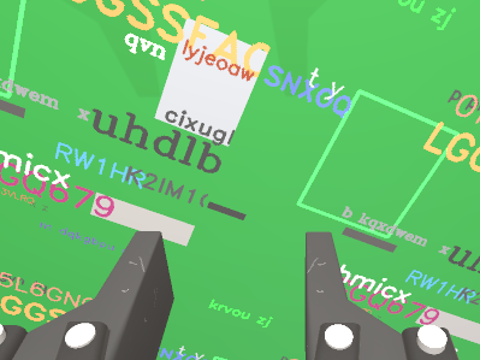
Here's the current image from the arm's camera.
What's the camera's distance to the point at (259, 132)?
~0.135 m
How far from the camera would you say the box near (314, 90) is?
~0.126 m
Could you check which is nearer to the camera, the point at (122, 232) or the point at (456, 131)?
The point at (456, 131)
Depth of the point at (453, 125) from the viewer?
~0.127 m
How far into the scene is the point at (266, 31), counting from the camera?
~0.120 m
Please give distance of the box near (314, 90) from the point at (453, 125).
~0.041 m
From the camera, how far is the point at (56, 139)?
~0.143 m
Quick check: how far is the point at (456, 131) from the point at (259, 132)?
~0.057 m
